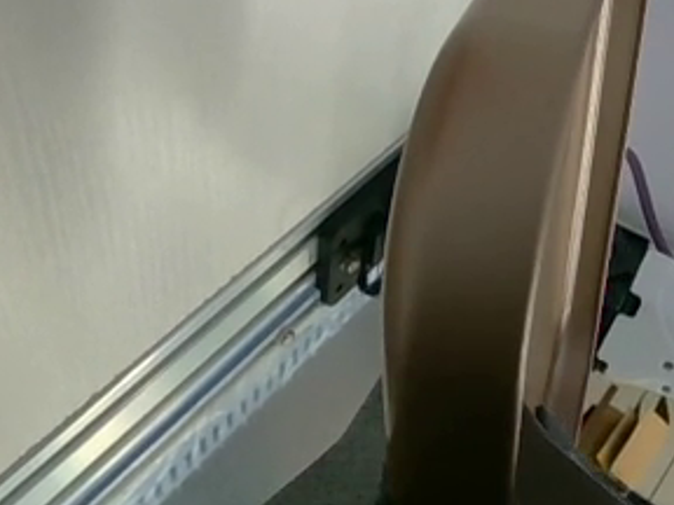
I'd like to know the distance between the spot at (534, 503) and the spot at (513, 431). In centimeters, please.

Approximately 0.8 centimetres

Guess how far the spot at (265, 239) is from the lens. In centimeters, please.

Approximately 45.4 centimetres

Give me the range from the camera to the spot at (534, 503). In centimeters, please.

Approximately 8.2 centimetres

